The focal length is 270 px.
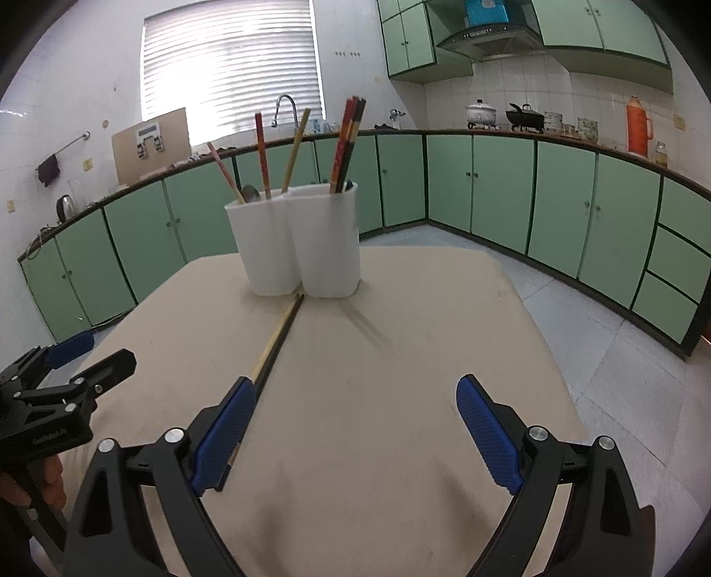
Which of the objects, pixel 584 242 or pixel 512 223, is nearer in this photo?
pixel 584 242

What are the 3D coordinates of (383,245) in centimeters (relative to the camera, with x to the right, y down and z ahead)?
(19.3, -38.9, 182.8)

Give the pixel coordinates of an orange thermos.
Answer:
[637,127]

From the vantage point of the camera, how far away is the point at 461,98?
179.8cm

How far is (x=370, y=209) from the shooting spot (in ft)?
6.074

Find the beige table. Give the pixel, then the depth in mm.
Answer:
(400, 355), 228 mm

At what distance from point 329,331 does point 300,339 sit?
0.098ft

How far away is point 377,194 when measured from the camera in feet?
5.987

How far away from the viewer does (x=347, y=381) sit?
209mm

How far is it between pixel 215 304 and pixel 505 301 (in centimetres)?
36.7

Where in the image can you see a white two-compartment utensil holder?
(302, 242)

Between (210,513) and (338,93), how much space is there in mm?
2542

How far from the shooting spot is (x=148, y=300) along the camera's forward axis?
379mm

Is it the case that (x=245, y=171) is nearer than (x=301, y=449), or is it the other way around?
(x=301, y=449)

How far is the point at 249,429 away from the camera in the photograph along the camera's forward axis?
0.174m

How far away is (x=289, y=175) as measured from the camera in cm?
27.8

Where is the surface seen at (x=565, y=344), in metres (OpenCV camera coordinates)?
(0.837, 0.168, 0.840)

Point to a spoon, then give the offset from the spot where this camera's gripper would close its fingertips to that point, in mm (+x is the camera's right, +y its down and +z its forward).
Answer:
(250, 193), offset (-137, -177, 187)

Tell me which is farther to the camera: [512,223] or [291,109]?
[291,109]

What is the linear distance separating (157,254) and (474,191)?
204.3 centimetres

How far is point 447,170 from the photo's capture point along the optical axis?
5.672ft
